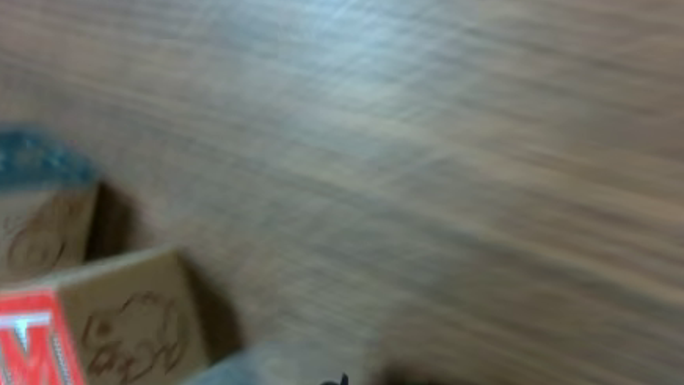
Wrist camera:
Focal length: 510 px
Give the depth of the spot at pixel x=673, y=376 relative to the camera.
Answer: 7.4 cm
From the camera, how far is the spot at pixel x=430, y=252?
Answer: 8.9 cm
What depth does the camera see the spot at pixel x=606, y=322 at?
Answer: 7.8 cm
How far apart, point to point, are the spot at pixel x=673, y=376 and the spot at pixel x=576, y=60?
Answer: 5.1 cm
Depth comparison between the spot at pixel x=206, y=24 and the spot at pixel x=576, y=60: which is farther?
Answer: the spot at pixel x=206, y=24
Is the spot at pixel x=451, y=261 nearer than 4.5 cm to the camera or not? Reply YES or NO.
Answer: NO
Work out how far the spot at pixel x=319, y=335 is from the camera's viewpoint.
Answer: 10.4 cm
